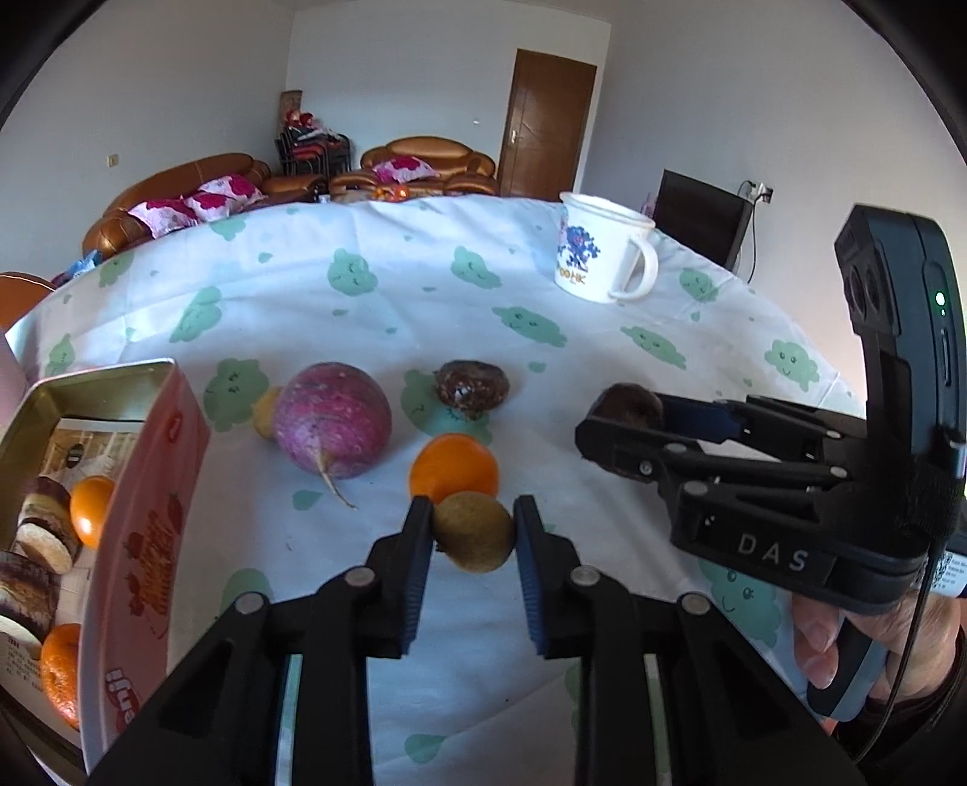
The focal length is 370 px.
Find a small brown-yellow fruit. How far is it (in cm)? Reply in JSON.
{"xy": [475, 539], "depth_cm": 10.4}
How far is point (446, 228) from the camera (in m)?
0.351
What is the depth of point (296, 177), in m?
2.577
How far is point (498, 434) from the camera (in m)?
0.193
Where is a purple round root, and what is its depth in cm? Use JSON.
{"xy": [331, 419], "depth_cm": 13.3}
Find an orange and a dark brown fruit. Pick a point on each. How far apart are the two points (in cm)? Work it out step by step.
Orange: pixel (454, 470), depth ≈ 13.8 cm
Dark brown fruit: pixel (472, 387), depth ≈ 18.8 cm
Gap across the image ≈ 3.5 cm
Depth gap = 18.8 - 13.8 = 5.0 cm
Total distance = sqrt(gap across the image^2 + depth gap^2) = sqrt(3.5^2 + 5.0^2) = 6.1 cm
